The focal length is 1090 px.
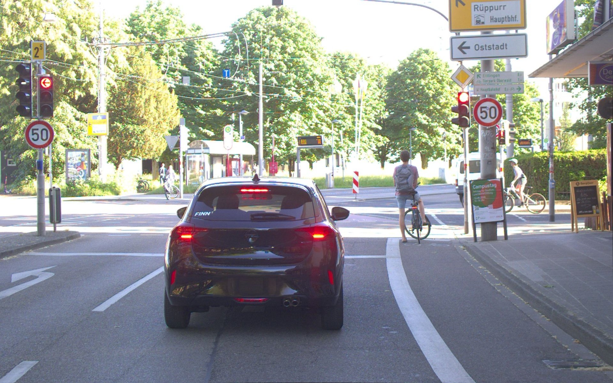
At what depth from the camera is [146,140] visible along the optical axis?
67607mm

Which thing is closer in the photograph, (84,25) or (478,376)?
(478,376)

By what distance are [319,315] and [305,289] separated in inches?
25.1

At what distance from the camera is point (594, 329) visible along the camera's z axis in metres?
9.97

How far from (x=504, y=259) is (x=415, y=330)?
6885 mm

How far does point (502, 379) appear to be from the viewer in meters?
8.33

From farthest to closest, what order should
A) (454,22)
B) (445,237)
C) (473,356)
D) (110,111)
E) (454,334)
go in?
1. (110,111)
2. (445,237)
3. (454,22)
4. (454,334)
5. (473,356)

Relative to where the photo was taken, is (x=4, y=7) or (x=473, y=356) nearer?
(x=473, y=356)

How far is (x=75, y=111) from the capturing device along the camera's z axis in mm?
64967

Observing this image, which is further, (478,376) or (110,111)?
(110,111)

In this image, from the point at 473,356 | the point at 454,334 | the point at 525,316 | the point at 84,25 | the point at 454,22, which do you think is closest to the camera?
the point at 473,356

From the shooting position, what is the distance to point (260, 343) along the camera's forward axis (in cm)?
975

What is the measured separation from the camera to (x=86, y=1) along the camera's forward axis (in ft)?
229

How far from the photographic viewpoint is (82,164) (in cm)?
6087

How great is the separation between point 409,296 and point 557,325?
2439mm

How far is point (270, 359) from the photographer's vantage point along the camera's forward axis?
904 centimetres

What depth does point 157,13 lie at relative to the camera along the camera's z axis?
3136 inches

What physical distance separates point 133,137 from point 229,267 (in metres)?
59.1

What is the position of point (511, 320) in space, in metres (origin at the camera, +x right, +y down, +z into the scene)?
(2.14, 1.36, 11.30)

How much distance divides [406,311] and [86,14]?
5927 cm

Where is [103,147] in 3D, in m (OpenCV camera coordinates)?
(-12.04, -2.39, 65.59)

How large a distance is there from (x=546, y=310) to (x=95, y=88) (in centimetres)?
6050

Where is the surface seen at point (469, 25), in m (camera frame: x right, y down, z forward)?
(3.30, -3.22, 21.90)
